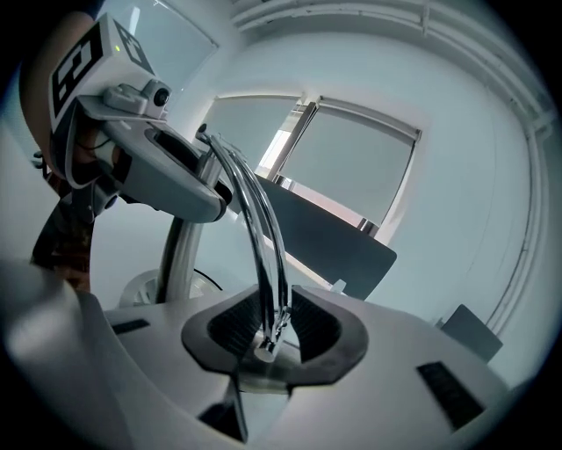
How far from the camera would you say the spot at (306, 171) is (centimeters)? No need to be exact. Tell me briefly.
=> Around 80 cm.
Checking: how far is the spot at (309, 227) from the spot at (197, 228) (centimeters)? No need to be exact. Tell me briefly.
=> Somewhere around 47 cm.
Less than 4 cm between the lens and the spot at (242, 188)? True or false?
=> false
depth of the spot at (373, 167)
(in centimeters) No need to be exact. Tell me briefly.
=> Roughly 64 cm from the viewpoint.
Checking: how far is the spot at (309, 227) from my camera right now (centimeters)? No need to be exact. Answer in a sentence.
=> The spot at (309, 227) sits about 53 cm away.
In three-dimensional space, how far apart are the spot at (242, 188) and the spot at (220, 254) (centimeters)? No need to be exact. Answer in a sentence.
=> They're about 33 cm apart.
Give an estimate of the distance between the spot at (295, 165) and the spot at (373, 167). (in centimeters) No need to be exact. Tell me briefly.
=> Around 48 cm.
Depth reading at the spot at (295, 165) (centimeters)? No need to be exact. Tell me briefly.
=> 83 cm.
